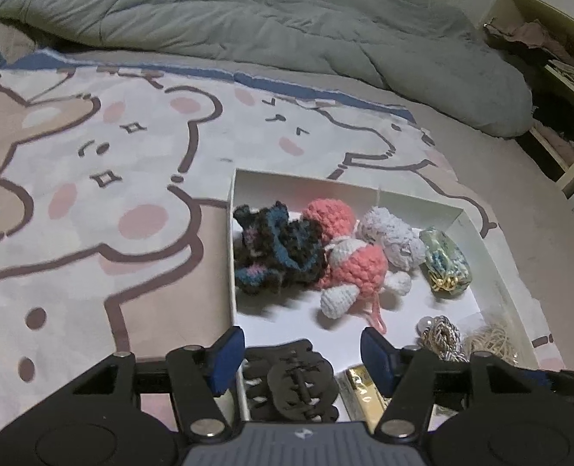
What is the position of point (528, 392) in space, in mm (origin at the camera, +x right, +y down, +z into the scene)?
(64, 41, 59)

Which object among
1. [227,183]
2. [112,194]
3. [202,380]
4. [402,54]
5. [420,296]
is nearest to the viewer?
[202,380]

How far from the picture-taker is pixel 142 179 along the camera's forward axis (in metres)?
0.320

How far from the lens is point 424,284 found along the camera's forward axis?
34.2cm

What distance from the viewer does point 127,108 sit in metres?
0.386

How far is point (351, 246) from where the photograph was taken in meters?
0.281

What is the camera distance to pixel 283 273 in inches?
9.90

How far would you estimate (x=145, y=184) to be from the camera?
0.316 meters

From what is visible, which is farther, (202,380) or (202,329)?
(202,329)

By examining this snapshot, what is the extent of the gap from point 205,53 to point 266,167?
39.9cm

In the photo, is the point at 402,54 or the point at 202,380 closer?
the point at 202,380

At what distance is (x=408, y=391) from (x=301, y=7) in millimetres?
891

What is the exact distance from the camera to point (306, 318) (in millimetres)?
273

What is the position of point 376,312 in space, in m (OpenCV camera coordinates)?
(0.082, 0.072, 0.281)

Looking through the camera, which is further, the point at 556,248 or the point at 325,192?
the point at 556,248

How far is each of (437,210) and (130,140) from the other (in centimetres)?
40.1

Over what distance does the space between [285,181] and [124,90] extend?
0.303 meters

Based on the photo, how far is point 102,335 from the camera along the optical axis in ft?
0.673

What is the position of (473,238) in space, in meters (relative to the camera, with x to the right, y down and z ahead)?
(0.248, 0.003, 0.379)

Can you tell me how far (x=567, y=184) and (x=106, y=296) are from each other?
4.131 ft

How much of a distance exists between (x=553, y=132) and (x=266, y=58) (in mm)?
1110

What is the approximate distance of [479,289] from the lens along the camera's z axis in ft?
1.167

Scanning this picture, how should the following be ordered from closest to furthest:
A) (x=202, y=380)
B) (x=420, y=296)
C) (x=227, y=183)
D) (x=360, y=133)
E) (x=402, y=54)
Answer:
(x=202, y=380) < (x=420, y=296) < (x=227, y=183) < (x=360, y=133) < (x=402, y=54)
